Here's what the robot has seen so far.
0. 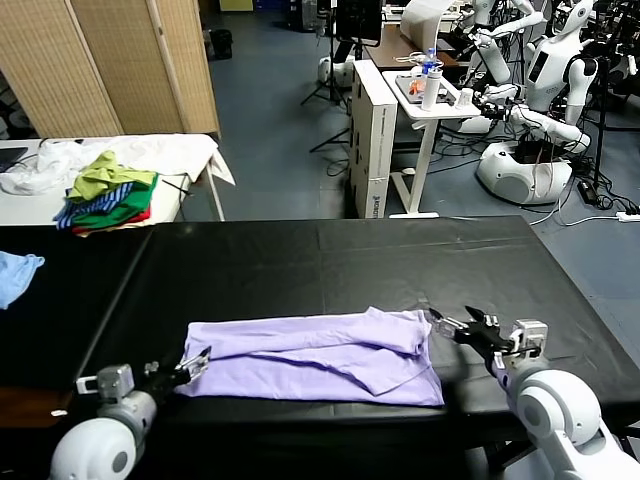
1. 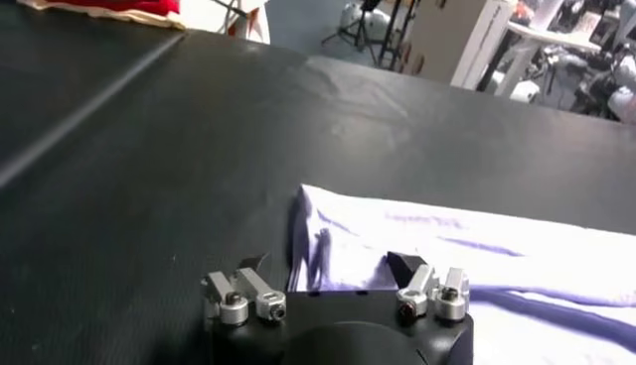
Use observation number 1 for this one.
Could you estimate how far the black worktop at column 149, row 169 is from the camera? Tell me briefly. It's about 0.299 m away.
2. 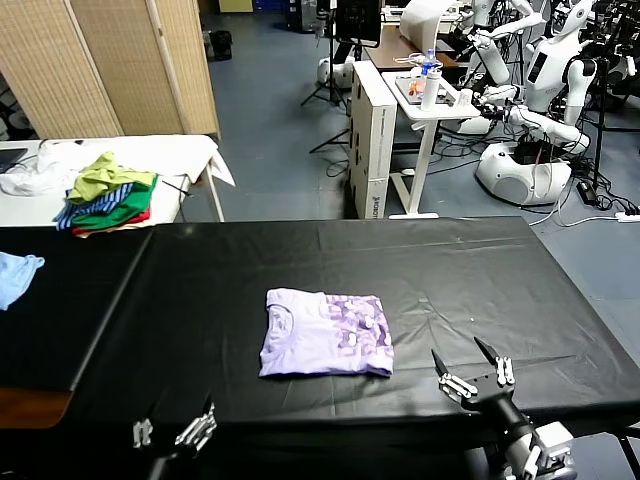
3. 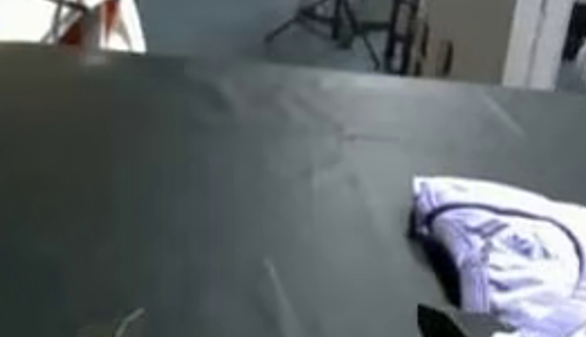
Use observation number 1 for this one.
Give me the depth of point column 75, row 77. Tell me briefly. That's 0.397 m.
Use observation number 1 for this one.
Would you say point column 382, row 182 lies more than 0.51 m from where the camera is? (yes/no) No.
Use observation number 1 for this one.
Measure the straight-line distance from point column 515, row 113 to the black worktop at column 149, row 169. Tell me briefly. About 0.520 m.
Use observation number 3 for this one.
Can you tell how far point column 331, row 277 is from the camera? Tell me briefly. I'd say 0.435 m.
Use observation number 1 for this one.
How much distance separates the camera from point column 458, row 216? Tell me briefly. About 0.299 m from the camera.
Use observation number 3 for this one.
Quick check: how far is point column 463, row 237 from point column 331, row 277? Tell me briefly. It comes to 0.084 m.
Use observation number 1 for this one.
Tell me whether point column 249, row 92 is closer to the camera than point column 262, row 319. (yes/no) No.
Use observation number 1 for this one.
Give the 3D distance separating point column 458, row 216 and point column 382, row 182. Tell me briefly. 0.079 m or so.
